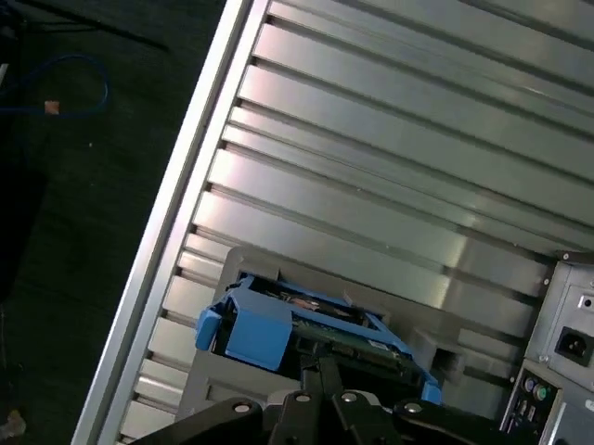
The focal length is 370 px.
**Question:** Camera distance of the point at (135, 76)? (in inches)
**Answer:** 44.5 in

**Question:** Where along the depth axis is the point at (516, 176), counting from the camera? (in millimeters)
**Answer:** 331 mm

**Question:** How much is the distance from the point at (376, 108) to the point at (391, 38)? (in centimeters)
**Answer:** 6.4 cm

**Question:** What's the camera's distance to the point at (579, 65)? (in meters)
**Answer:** 0.330 m

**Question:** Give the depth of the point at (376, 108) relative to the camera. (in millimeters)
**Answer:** 328 mm

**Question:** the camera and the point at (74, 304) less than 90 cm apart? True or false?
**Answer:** false

